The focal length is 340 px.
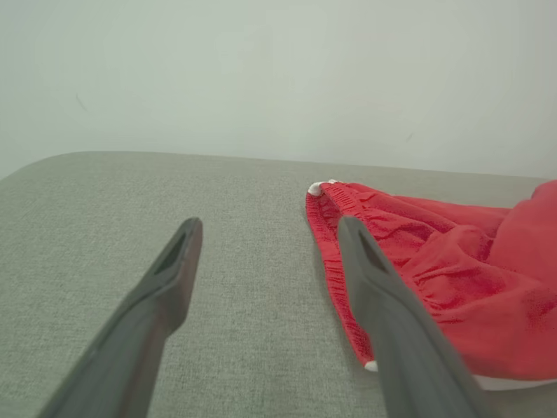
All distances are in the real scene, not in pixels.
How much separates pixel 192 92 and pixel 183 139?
0.086 meters

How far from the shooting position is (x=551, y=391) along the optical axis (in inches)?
7.83

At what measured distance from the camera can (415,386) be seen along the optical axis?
2.53 inches

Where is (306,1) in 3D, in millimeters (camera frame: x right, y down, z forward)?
(43, -321, 527)

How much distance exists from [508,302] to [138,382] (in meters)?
0.205

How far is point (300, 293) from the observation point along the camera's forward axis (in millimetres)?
245

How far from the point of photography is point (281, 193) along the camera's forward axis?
1.205 ft

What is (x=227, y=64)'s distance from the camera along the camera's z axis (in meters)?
0.565

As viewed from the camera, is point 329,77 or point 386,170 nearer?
point 386,170

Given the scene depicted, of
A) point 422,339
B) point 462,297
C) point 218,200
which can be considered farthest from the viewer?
point 218,200

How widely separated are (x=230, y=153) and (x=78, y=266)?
1.357 ft

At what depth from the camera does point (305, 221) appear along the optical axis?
1.048ft

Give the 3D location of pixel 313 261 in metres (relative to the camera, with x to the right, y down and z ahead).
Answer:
(0.028, 0.042, 0.273)

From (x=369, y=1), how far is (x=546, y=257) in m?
0.463

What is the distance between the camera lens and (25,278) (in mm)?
243

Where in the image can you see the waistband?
(322, 246)

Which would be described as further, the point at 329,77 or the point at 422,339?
the point at 329,77

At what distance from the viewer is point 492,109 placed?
61.3cm
